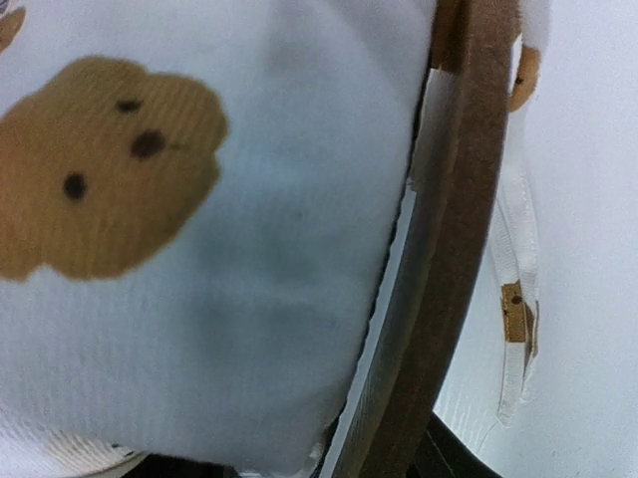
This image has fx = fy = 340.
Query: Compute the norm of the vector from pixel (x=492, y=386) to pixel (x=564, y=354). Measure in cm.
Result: 4.6 centimetres
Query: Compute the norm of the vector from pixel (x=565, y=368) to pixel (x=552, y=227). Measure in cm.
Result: 8.1 centimetres
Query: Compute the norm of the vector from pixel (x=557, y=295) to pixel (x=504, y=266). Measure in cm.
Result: 3.7 centimetres
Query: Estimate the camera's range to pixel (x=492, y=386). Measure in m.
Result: 0.155 metres
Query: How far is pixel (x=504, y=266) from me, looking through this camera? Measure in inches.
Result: 6.1 inches
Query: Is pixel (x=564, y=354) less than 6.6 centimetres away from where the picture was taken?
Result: no
